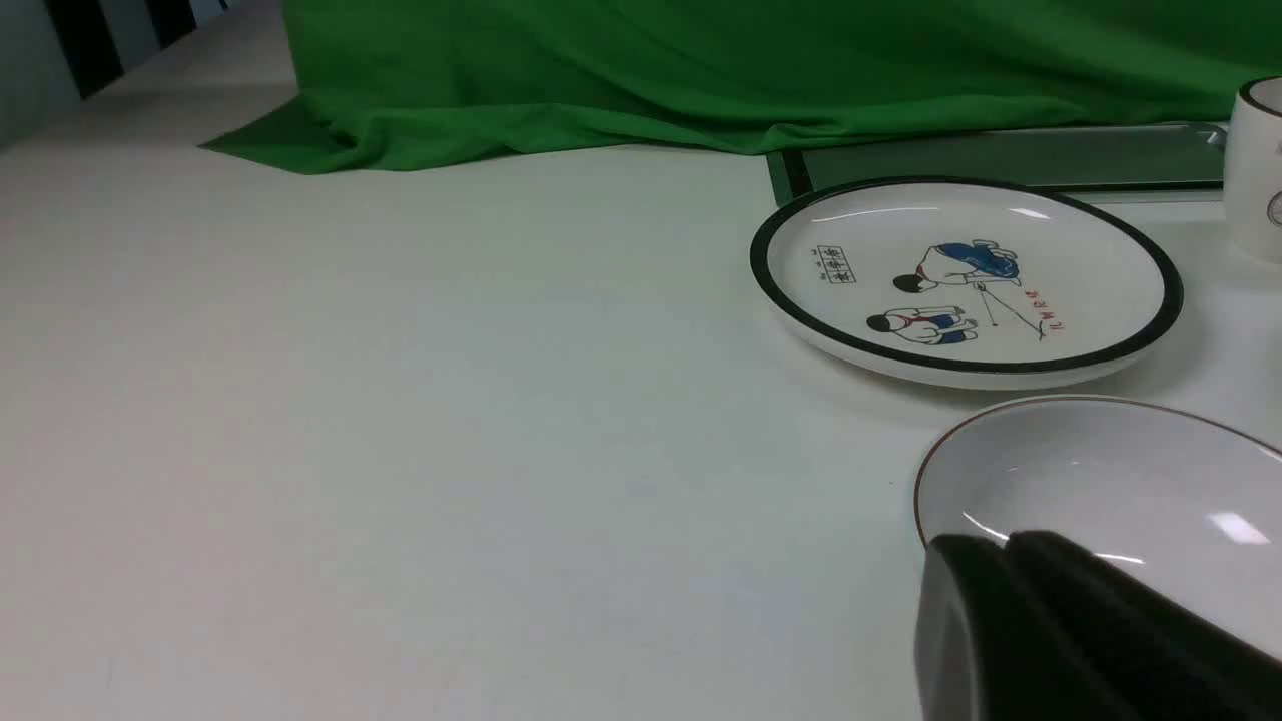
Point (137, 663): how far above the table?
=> Approx. 0 millimeters
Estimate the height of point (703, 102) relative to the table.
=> Approx. 27 millimeters
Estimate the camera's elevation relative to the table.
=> Approx. 228 millimeters
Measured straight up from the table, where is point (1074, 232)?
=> Approx. 16 millimeters
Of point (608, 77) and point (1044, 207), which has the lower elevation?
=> Point (1044, 207)
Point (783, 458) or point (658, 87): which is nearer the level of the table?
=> Point (783, 458)
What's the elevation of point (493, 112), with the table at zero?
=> Approx. 28 millimeters
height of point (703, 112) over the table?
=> Approx. 22 millimeters
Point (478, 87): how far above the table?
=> Approx. 39 millimeters
